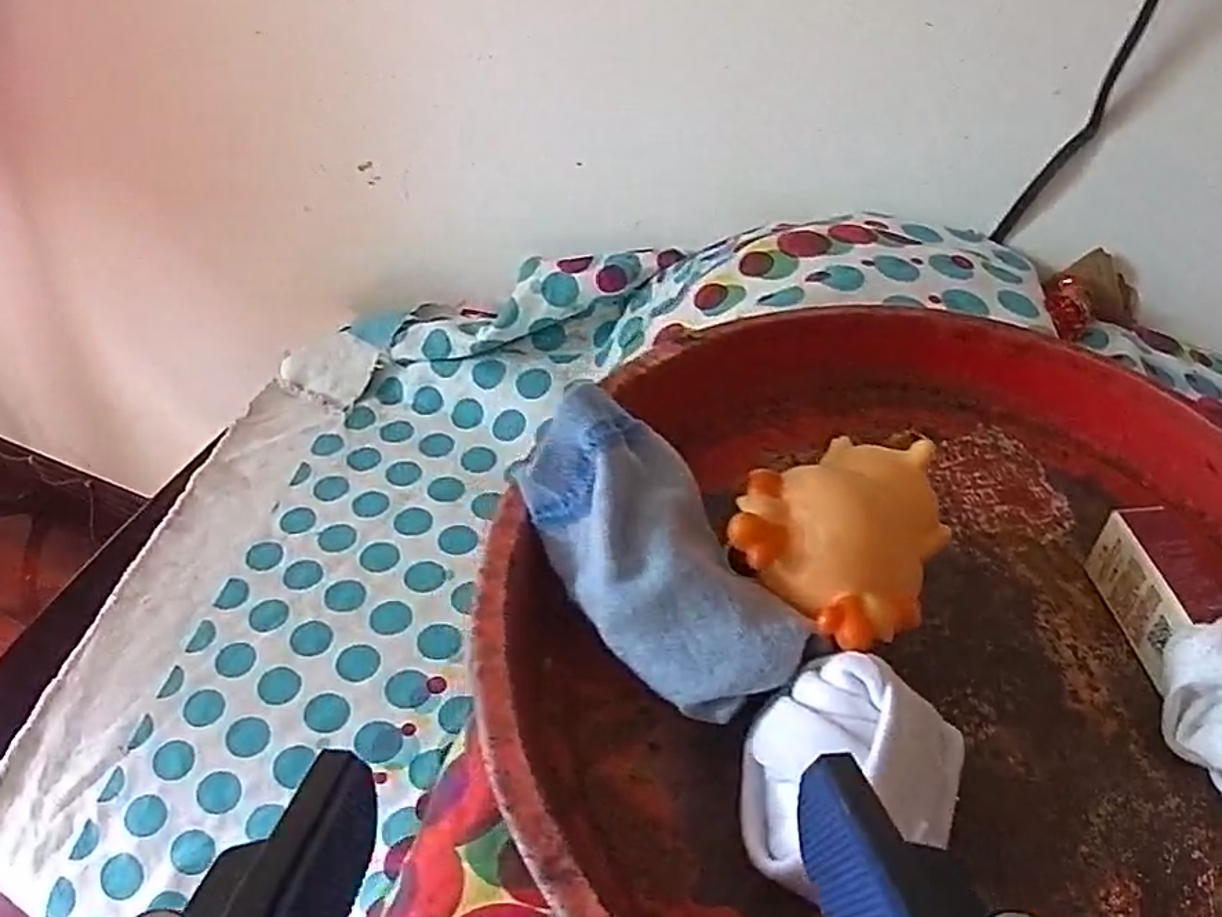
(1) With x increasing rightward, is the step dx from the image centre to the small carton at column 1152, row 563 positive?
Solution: yes
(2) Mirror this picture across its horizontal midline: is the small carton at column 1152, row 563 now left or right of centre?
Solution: right
